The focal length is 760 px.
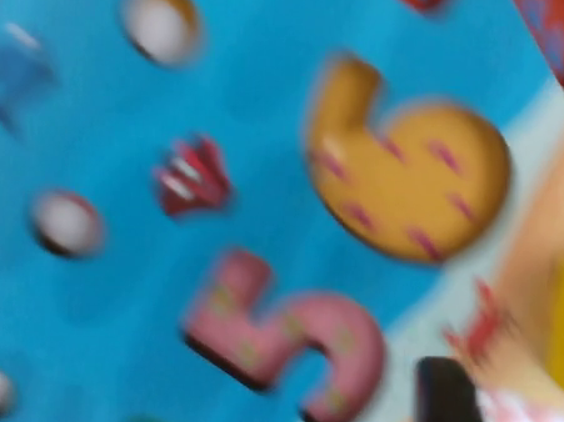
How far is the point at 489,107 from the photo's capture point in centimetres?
12.5

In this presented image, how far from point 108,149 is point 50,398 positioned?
48 mm

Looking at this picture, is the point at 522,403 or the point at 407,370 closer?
the point at 407,370

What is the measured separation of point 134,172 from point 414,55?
0.050 metres

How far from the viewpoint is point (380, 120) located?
12.6cm

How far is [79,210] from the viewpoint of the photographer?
0.430 feet

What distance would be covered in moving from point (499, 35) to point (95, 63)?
0.065 meters

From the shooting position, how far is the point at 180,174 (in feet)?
0.423

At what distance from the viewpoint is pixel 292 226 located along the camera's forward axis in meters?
0.131

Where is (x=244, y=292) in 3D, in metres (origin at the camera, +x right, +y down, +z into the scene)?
(-0.007, 0.015, 0.134)

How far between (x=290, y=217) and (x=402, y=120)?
0.082 ft

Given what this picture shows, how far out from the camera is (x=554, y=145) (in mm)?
126

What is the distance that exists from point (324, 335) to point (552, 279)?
4.1 centimetres

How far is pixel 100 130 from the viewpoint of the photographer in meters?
0.127

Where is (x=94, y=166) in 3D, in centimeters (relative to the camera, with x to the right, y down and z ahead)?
(-3.1, -0.7, 12.9)

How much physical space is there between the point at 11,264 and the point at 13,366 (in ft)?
0.064

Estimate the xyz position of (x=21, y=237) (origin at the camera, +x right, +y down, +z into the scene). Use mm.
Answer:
(-44, 5, 132)

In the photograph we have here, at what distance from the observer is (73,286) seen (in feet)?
0.442

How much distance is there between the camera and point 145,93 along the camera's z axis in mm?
125
